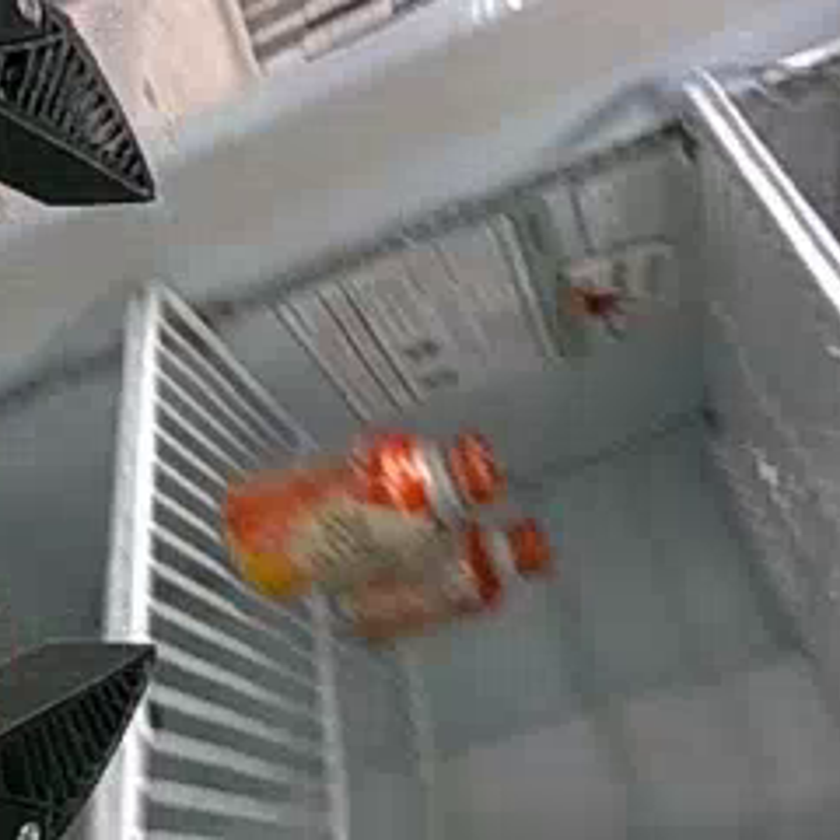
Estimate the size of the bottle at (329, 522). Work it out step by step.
Real span: about 13.0 cm
Endpoints: (236, 554), (498, 467)
Span in pixels = sqrt((498 - 236)^2 + (554 - 467)^2) = 276 px
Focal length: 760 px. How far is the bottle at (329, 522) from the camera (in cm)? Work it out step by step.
Depth = focal length * real span / span in pixels = 760 * 13.0 / 276 = 35.8 cm
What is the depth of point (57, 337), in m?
0.423
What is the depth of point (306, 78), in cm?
34.3
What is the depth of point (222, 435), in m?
0.409
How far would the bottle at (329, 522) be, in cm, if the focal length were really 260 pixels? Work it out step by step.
Depth = focal length * real span / span in pixels = 260 * 13.0 / 276 = 12.2 cm
